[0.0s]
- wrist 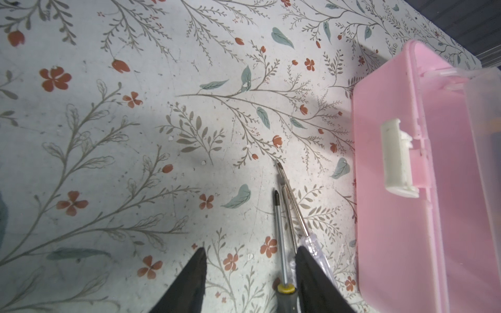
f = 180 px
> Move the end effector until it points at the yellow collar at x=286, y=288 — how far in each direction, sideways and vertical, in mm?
right 30 and down 65
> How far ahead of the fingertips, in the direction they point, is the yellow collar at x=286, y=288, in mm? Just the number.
20
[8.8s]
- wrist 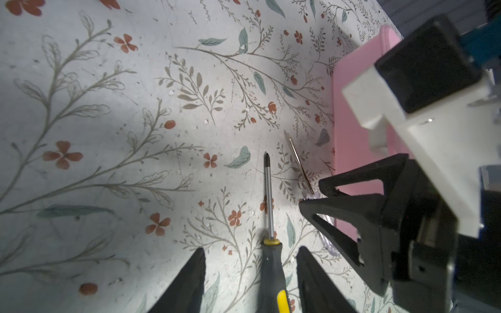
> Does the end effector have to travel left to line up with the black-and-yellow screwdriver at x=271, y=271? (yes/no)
No.
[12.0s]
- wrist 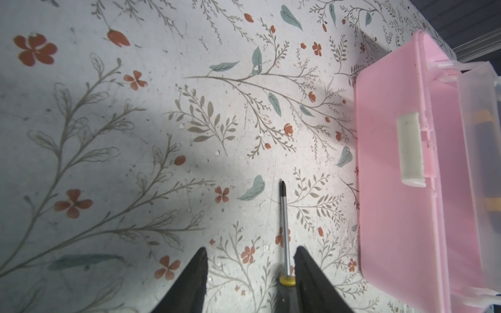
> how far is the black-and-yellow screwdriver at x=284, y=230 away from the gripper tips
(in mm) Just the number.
68
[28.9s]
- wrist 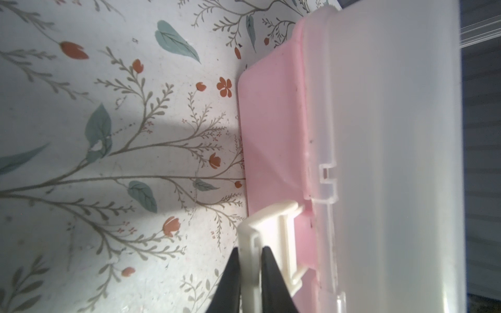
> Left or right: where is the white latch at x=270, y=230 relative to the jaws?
right
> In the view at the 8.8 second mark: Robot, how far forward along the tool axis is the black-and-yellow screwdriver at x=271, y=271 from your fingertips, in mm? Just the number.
29
